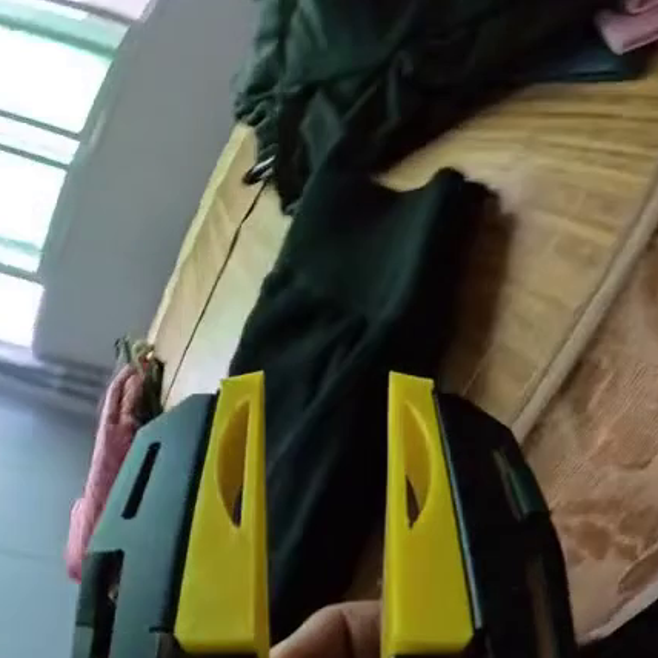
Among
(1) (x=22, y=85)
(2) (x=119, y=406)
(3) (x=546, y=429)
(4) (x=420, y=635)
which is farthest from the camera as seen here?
(1) (x=22, y=85)

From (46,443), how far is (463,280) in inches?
98.15

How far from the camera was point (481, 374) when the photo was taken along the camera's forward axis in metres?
0.213

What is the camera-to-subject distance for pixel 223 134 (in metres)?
2.036

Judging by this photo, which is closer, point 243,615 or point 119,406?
point 243,615

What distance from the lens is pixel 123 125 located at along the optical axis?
6.252 ft

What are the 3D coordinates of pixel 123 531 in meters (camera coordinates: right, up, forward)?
(-0.039, -0.037, 0.070)

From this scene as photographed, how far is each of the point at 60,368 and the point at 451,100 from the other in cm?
256.7

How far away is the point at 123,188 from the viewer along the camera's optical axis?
6.608 feet

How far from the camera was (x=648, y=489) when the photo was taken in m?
0.150

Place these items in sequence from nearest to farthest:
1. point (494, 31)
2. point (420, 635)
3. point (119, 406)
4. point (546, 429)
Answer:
1. point (420, 635)
2. point (546, 429)
3. point (494, 31)
4. point (119, 406)

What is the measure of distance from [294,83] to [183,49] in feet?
6.255

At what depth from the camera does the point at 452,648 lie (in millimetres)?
52

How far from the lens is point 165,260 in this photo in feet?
7.201

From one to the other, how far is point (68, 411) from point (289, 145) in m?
2.506

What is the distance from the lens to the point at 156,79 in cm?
186.0

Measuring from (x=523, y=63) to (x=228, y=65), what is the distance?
211.2 cm

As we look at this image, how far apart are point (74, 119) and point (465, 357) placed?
244.0cm

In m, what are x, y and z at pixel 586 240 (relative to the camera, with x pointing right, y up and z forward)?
(0.122, 0.046, 0.184)

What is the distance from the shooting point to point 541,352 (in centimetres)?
18.5

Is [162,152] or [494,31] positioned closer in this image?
[494,31]

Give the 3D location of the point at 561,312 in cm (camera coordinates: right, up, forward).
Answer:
(10.8, 1.0, 18.4)

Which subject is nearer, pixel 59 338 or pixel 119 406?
pixel 119 406
